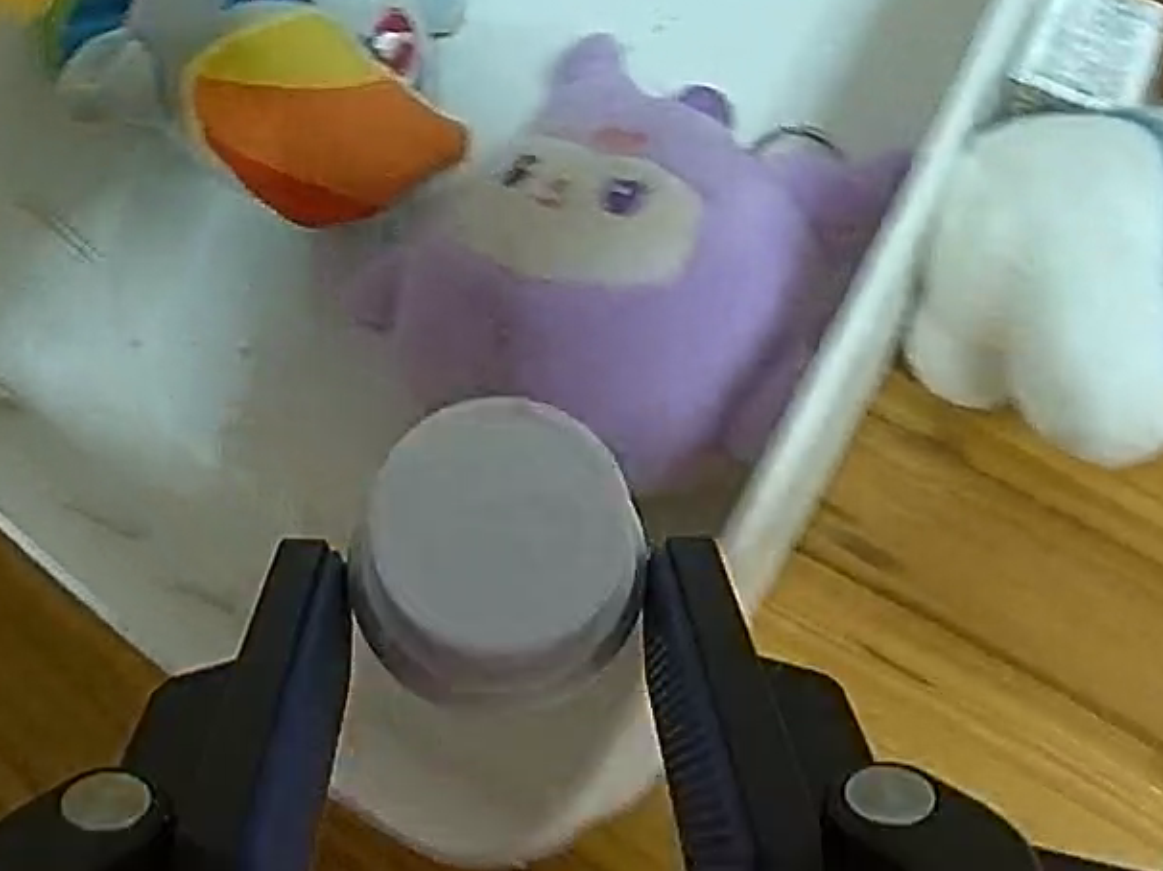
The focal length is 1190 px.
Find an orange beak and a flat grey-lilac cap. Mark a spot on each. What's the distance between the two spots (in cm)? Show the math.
Orange beak: at (290, 45), depth ~ 27.4 cm
Flat grey-lilac cap: at (499, 543), depth ~ 11.1 cm
Difference in the image plane ~ 9.2 cm
Depth difference = 27.4 - 11.1 = 16.3 cm
Distance = sqrt(difference in the image plane**2 + depth difference**2) = sqrt(9.2**2 + 16.3**2) = 18.7 cm
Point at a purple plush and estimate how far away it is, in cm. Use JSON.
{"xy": [617, 256], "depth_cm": 22.9}
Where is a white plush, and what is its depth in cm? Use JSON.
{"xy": [1154, 256], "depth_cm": 20.0}
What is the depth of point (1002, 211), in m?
0.214
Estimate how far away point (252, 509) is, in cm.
29.6
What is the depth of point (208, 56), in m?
0.273
